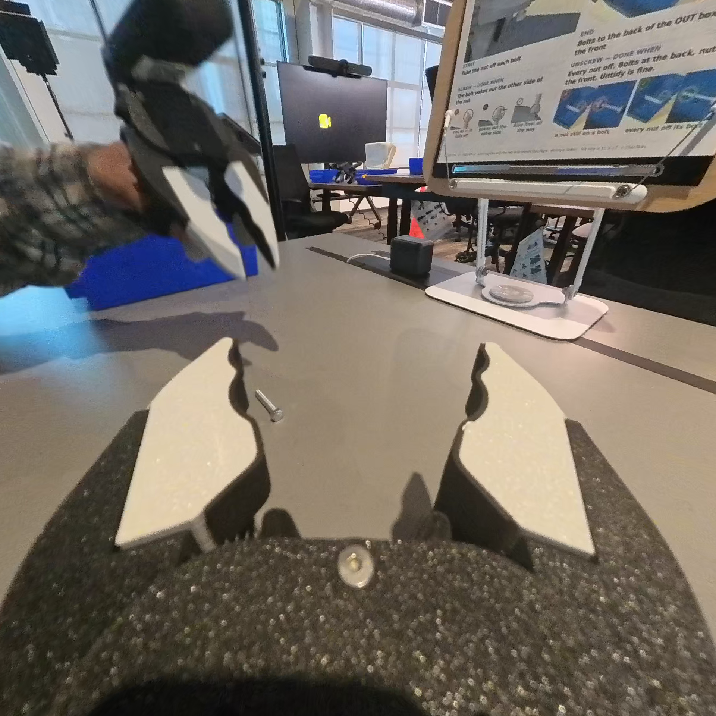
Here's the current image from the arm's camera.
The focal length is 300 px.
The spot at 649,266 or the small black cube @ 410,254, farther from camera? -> spot at 649,266
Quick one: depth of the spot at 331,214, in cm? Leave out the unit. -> 269.4
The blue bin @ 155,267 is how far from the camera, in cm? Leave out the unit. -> 47.6
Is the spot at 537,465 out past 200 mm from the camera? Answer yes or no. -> No
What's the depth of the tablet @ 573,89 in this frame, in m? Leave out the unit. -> 0.309
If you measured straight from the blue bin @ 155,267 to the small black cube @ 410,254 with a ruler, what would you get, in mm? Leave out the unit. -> 428
